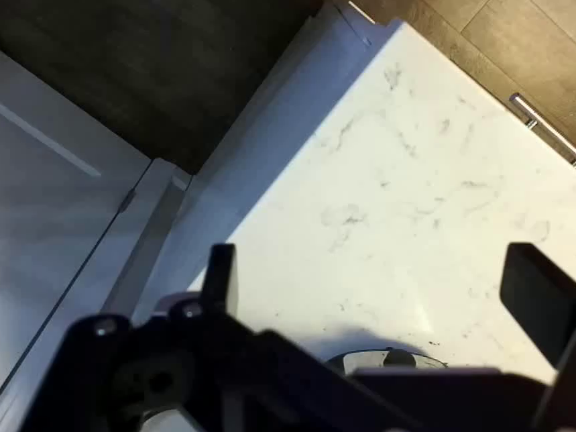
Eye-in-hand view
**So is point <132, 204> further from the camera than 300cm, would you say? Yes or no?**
No.

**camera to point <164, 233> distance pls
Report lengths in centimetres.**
114.6cm.

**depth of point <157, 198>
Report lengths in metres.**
1.244m.

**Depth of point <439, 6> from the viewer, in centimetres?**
123.3cm.

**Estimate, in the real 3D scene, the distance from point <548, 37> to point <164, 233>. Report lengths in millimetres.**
1078mm.

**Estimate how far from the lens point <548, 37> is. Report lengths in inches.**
49.7in.

